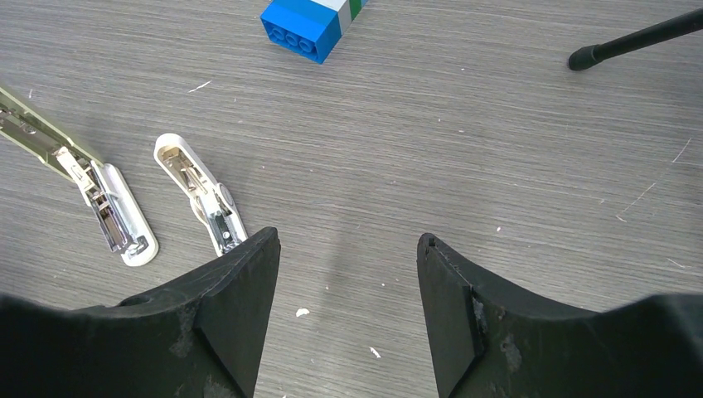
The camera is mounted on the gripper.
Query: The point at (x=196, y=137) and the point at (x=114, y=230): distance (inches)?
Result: Approximately 4.2in.
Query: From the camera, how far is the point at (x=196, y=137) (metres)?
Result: Around 0.339m.
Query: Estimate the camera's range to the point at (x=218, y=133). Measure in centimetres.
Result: 33.8cm, roughly.
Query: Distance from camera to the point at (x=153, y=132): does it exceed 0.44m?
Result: no
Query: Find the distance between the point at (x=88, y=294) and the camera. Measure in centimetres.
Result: Roughly 30.5cm.
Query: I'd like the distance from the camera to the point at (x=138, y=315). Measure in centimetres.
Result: Depth: 6.0cm.
